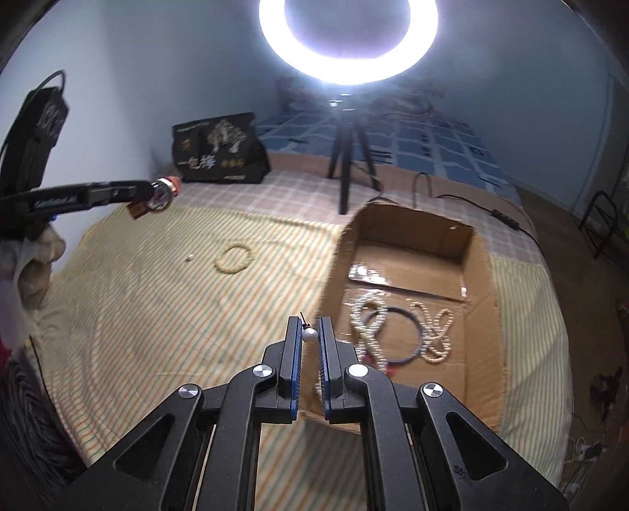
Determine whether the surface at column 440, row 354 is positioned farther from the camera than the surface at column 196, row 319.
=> No
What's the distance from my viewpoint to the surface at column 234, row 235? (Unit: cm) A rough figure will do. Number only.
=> 37
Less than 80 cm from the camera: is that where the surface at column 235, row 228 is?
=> Yes
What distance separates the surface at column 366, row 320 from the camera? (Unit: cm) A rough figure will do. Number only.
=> 25
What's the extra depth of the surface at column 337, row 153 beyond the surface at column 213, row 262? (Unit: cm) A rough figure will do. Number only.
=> 9
